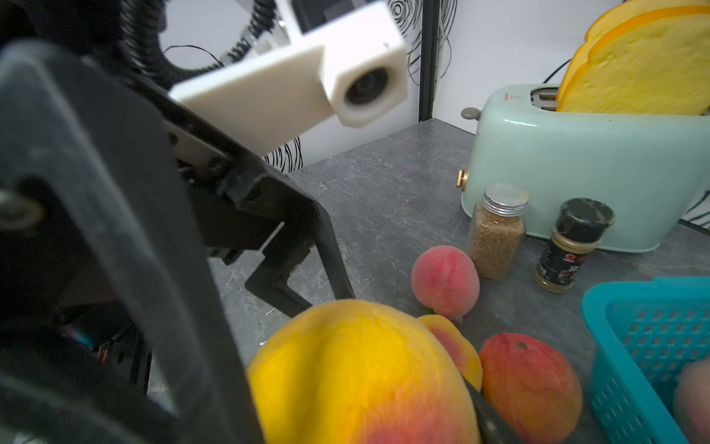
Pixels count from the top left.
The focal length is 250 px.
Q: Say whether the pink peach at pixel (x=446, y=282) is located less than 40cm from the camera that shot this. Answer in JSON.
A: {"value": true}
Q: Say whether the ribbed metal lid at pixel (x=504, y=198) is located less than 20cm from the camera that shot this. Answer in JSON.
A: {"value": false}
Q: Say whether the spice jar at pixel (x=495, y=235) is located less than 17cm from the camera that shot this. Answer in JSON.
A: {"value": false}
Q: Say whether the desk at pixel (x=384, y=192) is located less than 110cm from the camera that shot this. Answer in JSON.
A: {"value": true}
